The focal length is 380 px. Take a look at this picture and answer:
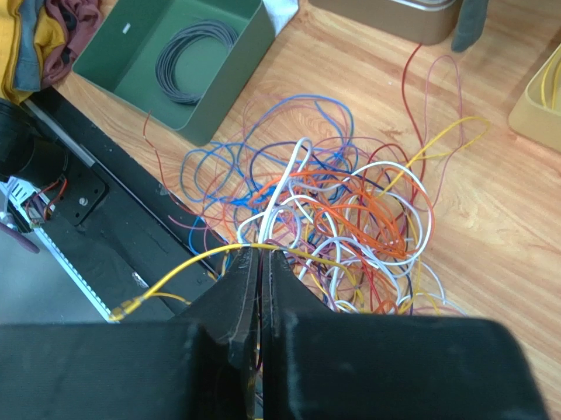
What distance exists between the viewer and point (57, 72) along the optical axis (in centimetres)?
54.8

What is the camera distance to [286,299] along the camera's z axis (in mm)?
87

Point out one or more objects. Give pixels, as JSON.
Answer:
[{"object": "unanchored cables", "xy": [328, 201]}, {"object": "yellow cable", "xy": [193, 259]}]

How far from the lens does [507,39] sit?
401 mm

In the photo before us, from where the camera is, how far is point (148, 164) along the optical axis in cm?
48.3

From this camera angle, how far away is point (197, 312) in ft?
0.258

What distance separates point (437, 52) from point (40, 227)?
545 mm

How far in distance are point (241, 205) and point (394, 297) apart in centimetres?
19.1

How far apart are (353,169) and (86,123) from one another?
390 millimetres

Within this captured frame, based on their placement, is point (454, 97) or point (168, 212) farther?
point (168, 212)

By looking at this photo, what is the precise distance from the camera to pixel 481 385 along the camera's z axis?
0.031 m

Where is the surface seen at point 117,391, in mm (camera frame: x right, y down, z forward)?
(-13, 15, 30)

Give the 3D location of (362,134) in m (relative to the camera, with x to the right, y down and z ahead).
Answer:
(0.089, -0.083, 0.417)

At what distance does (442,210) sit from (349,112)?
145 millimetres

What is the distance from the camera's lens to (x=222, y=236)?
43.2 cm

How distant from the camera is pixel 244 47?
0.429 meters

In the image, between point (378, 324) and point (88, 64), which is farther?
point (88, 64)

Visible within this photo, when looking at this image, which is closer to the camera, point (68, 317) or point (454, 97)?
point (454, 97)
